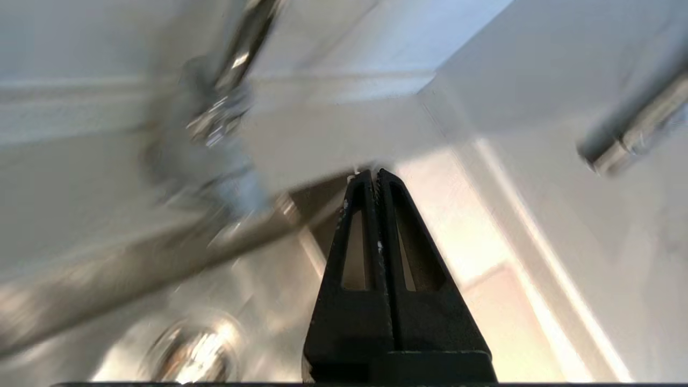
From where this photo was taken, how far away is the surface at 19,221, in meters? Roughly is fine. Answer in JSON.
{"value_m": 0.23}
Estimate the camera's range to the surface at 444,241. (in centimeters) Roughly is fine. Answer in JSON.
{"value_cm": 49}
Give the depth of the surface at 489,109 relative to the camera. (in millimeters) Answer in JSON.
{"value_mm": 514}
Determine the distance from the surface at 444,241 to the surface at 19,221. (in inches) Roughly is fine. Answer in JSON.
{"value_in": 18}
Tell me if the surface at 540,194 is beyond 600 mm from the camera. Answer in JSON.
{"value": false}
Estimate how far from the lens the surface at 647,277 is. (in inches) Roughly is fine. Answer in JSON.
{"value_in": 17}
